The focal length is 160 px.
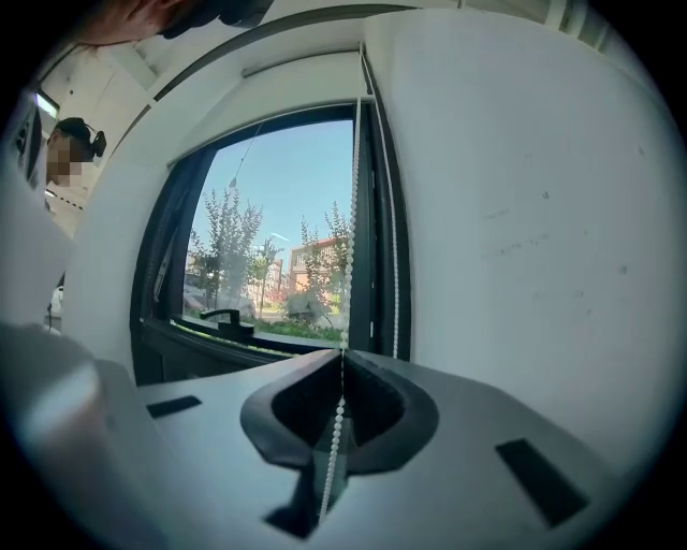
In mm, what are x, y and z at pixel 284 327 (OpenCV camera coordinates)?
(-142, 132, 367)

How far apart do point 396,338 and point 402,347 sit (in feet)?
0.04

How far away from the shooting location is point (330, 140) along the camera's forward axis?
1.346ft

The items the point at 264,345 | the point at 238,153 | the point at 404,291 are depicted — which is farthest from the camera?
the point at 238,153

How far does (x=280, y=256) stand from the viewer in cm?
38.3

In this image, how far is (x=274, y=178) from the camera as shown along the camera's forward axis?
0.42m

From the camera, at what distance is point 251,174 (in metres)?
0.43

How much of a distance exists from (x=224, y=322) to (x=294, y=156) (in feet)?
1.70

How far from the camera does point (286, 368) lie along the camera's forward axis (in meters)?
0.07

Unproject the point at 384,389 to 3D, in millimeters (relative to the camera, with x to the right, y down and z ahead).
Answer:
(18, 52, 62)

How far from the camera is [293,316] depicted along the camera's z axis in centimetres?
36.8

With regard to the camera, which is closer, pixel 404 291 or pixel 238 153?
pixel 404 291

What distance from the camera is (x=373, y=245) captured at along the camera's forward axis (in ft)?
0.86

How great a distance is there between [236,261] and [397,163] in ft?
1.47

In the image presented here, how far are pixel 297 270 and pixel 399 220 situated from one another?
254 mm

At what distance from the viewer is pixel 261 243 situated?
39.3 centimetres

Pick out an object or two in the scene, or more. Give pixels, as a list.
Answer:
- bead chain (351, 214)
- window handle (232, 319)
- window glass (280, 236)

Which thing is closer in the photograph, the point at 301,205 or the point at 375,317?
the point at 375,317
